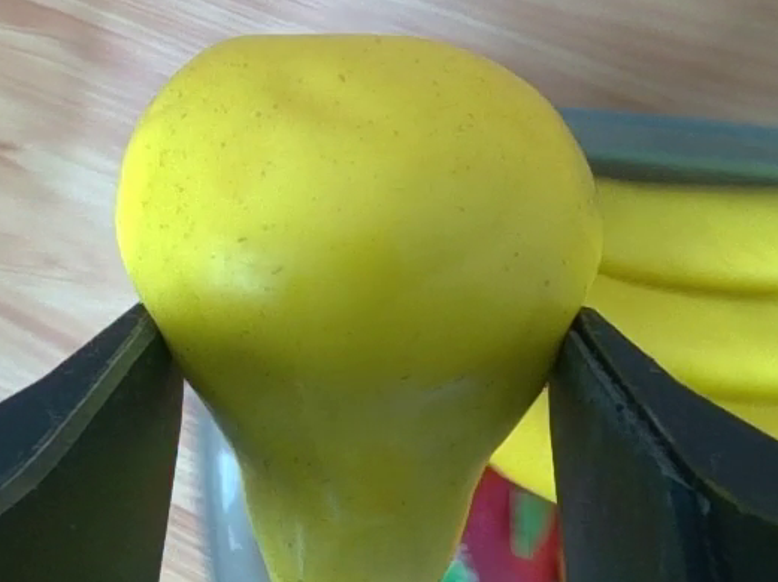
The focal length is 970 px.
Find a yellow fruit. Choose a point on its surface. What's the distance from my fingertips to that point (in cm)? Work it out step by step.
Where the fingertips would meet: at (355, 323), depth: about 14.9 cm
Yellow fruit: at (354, 220), depth: about 11.1 cm
Ahead = object depth - fingertip depth = 11.1 - 14.9 = -3.8 cm
Right of the fingertips: about 0.0 cm
Down from the fingertips: about -1.6 cm
Distance = sqrt(ahead^2 + right^2 + down^2) = sqrt((-3.8)^2 + 0.0^2 + (-1.6)^2) = 4.1 cm
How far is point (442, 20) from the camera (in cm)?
33.5
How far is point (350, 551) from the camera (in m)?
0.144
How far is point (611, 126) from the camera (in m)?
0.248
